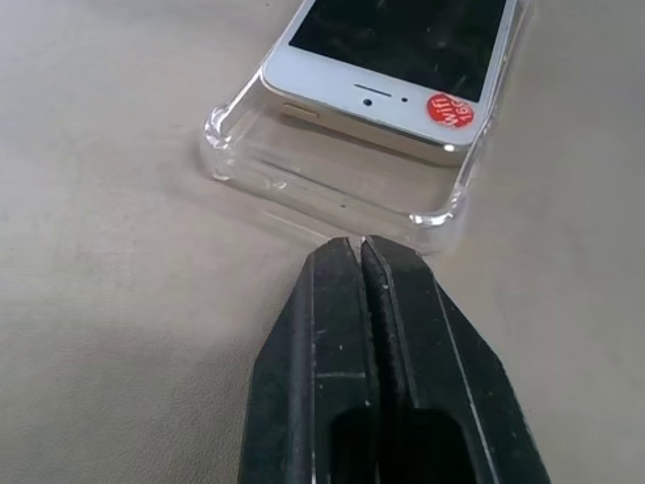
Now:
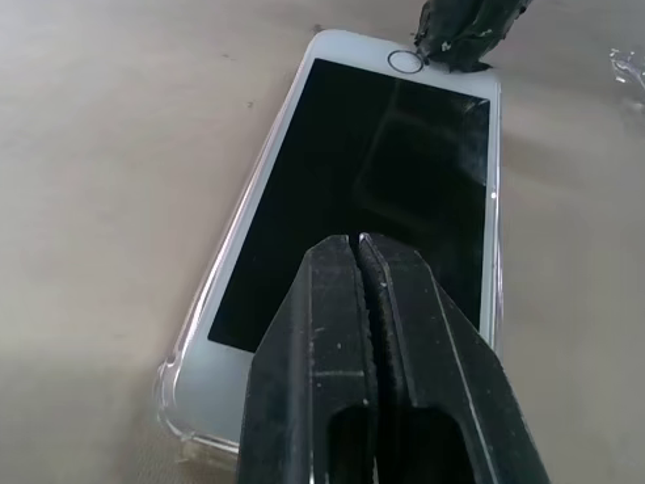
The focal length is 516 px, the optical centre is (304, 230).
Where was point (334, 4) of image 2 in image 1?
out of view
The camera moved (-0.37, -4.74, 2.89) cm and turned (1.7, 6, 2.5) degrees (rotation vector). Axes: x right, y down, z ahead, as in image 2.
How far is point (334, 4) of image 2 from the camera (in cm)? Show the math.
In image 1: out of view, so can't triangulate
Depth by eye ≈ 18.2 cm
